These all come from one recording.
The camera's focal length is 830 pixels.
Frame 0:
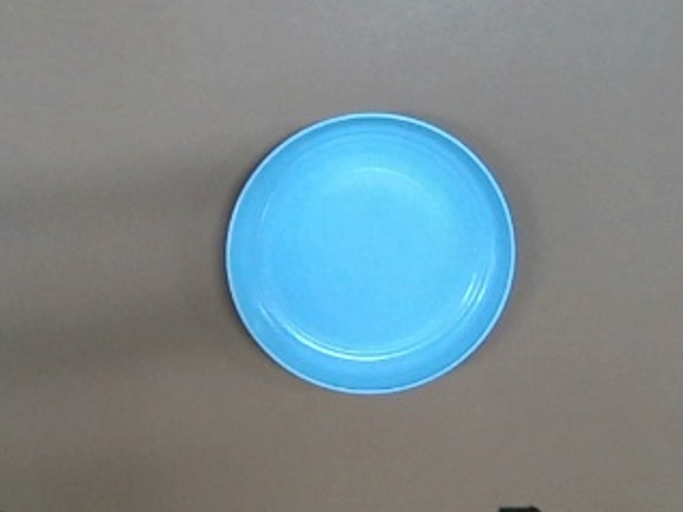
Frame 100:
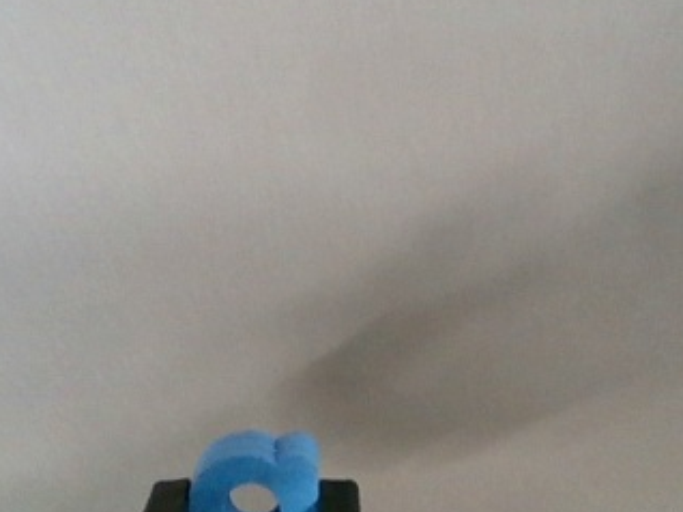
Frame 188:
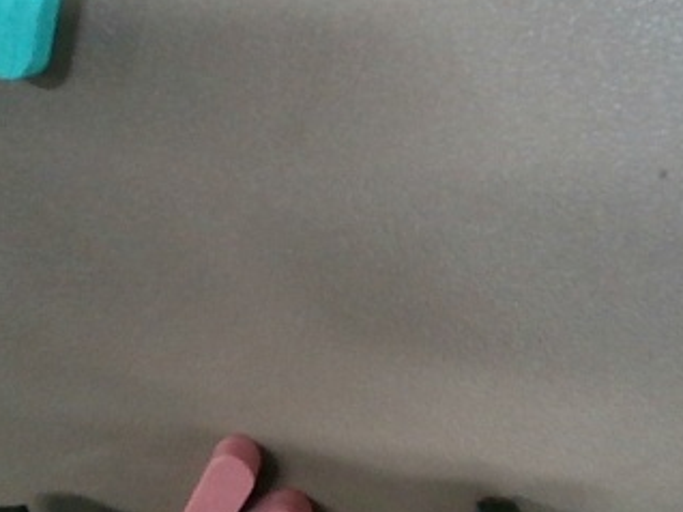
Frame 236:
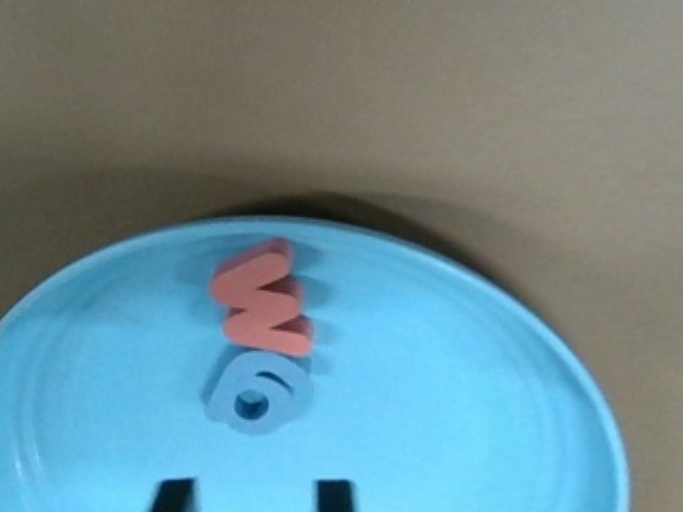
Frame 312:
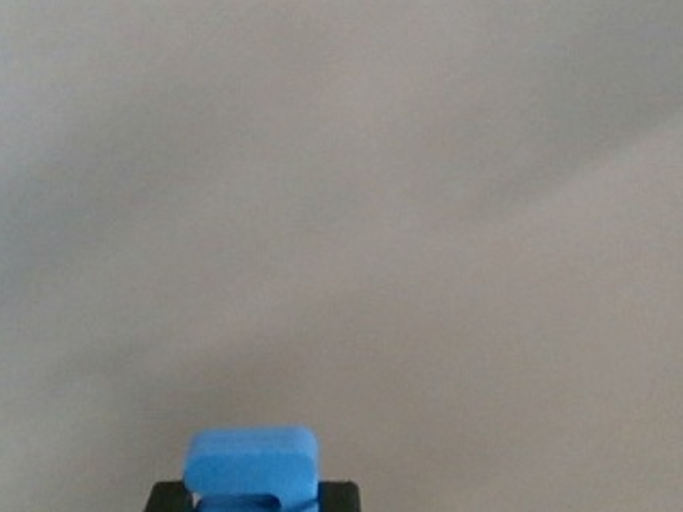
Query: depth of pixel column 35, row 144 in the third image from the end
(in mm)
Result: 136 millimeters
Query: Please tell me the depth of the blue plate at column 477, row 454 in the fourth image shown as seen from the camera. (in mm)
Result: 260 millimeters
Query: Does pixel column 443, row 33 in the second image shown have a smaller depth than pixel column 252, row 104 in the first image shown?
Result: yes
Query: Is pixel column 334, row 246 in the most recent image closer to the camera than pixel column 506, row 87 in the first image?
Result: yes
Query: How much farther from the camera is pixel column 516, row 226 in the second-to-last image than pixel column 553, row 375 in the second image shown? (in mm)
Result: 33 millimeters
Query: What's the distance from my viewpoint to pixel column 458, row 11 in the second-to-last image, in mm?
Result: 192 millimeters
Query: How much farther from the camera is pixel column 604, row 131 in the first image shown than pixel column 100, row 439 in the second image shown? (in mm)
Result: 384 millimeters
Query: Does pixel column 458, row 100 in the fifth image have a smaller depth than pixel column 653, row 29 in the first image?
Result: yes
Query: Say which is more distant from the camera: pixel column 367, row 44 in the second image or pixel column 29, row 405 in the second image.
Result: pixel column 29, row 405 in the second image
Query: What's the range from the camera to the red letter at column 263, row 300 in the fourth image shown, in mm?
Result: 227 millimeters
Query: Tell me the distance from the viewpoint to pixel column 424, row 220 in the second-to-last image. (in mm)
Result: 221 millimeters
